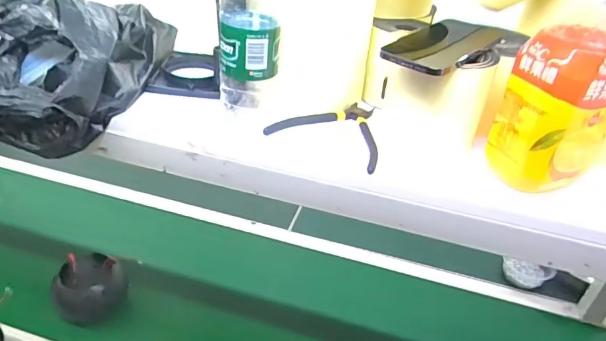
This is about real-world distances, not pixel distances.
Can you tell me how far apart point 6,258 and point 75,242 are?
0.247m

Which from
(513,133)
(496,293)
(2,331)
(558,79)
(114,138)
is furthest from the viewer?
(496,293)

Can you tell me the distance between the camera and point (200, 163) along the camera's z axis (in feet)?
1.646

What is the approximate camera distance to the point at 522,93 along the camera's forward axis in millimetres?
418

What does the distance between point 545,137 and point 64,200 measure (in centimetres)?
143.4

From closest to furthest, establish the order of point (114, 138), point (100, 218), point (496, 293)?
point (114, 138) → point (496, 293) → point (100, 218)

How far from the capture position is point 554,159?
42.2 cm

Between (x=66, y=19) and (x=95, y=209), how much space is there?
1073 mm

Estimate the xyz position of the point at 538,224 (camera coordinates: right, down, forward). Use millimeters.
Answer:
(285, 66, 544)

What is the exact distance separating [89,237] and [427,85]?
1.348m

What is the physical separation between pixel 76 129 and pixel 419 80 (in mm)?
358

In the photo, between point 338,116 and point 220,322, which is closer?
point 338,116

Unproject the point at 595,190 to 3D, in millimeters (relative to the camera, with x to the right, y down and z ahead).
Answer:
(334, 23, 515)

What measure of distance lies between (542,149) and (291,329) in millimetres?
856

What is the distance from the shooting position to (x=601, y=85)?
1.270 ft

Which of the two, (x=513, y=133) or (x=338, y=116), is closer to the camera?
(x=513, y=133)

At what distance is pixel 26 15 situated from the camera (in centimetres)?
56.5

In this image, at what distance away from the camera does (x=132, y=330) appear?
3.519 feet

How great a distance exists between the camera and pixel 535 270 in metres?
0.997

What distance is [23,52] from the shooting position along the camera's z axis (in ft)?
1.887

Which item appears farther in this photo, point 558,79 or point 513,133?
point 513,133

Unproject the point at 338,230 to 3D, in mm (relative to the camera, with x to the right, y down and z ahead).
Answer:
(91, 151, 1144)

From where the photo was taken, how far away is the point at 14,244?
4.935 ft
